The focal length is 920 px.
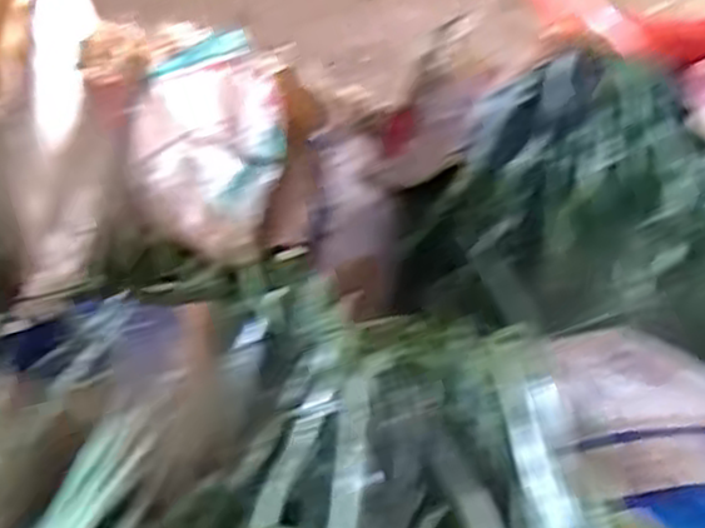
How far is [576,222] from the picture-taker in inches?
42.50

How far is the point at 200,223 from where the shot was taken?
3.791ft

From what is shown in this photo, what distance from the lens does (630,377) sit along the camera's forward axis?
0.960m

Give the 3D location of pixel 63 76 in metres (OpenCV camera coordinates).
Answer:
(-0.395, -0.258, 1.217)

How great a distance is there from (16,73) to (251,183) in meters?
0.348

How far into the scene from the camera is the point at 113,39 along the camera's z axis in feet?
4.636

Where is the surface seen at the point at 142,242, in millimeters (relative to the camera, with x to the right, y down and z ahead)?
(-263, -28, 1123)

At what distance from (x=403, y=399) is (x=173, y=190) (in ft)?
1.653

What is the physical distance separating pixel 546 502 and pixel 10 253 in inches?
27.77

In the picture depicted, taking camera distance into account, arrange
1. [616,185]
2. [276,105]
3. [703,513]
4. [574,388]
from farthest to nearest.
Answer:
[276,105] > [616,185] > [574,388] > [703,513]

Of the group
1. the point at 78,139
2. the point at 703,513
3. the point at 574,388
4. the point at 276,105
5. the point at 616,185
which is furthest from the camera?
the point at 276,105

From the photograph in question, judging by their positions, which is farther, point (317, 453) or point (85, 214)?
point (85, 214)

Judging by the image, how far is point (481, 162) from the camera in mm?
1161

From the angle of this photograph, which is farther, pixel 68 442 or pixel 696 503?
pixel 696 503

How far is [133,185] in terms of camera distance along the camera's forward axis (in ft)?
3.793

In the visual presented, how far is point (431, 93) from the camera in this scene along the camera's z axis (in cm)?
146.6

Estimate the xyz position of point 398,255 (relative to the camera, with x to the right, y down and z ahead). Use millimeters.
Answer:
(53, -10, 1168)

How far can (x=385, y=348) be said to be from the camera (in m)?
0.926

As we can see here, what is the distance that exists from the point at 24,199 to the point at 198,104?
0.300m

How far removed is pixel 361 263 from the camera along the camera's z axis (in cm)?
118.6

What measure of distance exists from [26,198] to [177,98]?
275 mm

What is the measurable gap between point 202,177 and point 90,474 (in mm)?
599

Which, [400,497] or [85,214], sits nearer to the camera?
[400,497]
